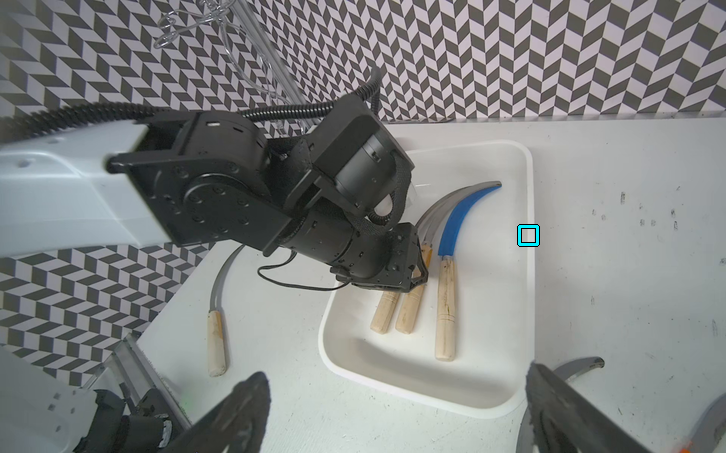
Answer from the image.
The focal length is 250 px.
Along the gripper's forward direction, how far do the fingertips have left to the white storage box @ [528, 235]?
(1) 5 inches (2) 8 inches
2

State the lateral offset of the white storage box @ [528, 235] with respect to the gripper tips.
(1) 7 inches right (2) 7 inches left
1

